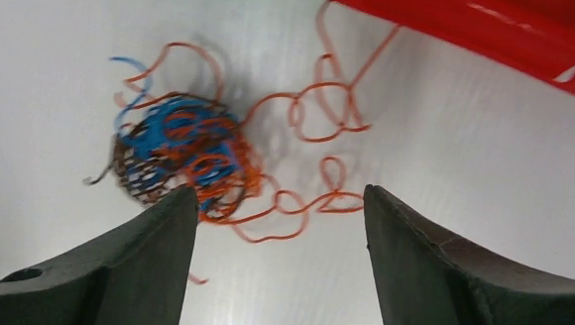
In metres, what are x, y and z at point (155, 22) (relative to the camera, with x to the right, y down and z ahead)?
(-0.077, -0.082, 0.244)

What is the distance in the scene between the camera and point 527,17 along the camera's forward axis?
16.0 centimetres

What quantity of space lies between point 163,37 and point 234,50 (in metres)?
0.044

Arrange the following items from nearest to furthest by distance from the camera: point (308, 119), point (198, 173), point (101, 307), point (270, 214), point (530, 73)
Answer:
1. point (101, 307)
2. point (530, 73)
3. point (198, 173)
4. point (308, 119)
5. point (270, 214)

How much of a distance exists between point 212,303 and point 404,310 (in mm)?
234

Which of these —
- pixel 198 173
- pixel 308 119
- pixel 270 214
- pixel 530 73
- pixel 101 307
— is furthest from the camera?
pixel 270 214

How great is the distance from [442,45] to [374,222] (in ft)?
0.403

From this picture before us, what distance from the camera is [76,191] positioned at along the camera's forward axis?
30.3 cm

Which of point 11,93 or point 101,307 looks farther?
point 11,93

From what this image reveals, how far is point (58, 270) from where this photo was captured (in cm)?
7.7

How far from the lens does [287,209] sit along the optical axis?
26.8 cm

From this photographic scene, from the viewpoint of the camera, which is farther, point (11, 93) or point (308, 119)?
point (11, 93)

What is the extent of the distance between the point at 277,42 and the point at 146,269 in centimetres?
16.6

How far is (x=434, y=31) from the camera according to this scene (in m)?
0.178

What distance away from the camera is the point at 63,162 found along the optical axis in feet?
0.973

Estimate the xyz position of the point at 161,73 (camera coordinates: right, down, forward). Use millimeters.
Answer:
(-76, -53, 255)

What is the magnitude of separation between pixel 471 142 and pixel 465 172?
0.018 meters

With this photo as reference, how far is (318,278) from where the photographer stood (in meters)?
0.281

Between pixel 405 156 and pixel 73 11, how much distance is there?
0.705 ft

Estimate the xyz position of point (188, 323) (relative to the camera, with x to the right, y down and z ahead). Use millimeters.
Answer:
(-74, 120, 323)

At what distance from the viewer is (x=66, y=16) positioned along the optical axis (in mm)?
256

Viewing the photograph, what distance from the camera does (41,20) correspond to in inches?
10.28

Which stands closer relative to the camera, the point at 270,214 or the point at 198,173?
the point at 198,173
